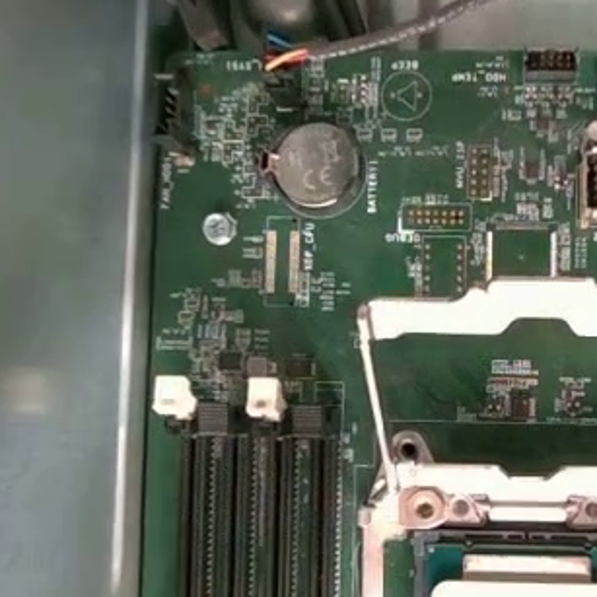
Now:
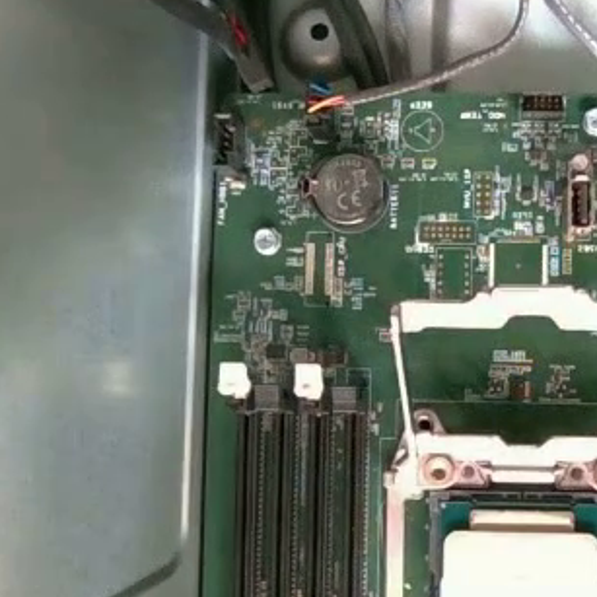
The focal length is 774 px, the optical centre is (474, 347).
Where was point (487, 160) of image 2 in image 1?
[484, 131]
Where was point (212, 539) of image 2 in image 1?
[152, 588]
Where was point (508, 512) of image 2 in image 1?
[510, 557]
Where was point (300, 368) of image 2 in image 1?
[254, 382]
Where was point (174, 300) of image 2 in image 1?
[100, 299]
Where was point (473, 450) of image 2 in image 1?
[467, 481]
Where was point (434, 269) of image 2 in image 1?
[420, 262]
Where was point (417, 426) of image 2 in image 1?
[398, 452]
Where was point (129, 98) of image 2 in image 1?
[31, 43]
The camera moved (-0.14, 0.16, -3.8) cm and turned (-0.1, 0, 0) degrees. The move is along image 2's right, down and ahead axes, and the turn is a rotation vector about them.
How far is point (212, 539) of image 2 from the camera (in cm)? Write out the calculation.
Match in image 1: (152, 588)
Lens distortion: small
With the camera's turn undone = (152, 588) rotated by (0.1, 0, 0) degrees = (152, 587)
Parallax in x = 152 − 212 = -60 px
Pixels from centre = 152 − 474 = -322 px
Depth = (focal length × move right − pixels from centre × move ahead) ÷ parallax = (774 × (-0.14) − (-322) × (-3.8)) ÷ (-60) = (-108.36 − 1223.6) ÷ (-60) = -1331.96 ÷ (-60) = 22.2 cm
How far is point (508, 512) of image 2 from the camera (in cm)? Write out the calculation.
Match in image 1: (510, 557)
Lens distortion: small
With the camera's turn undone = (510, 557) rotated by (0.1, 0, 0) degrees = (510, 556)
Parallax in y = 556 − 512 = 44 px
Pixels from centre = 556 − 347 = 209 px
Depth = (focal length × move down − pixels from centre × move ahead) ÷ parallax = (774 × 0.16 − 209 × (-3.8)) ÷ 44 = (123.84 − (-794.2)) ÷ 44 = 918.04 ÷ 44 = 20.9 cm
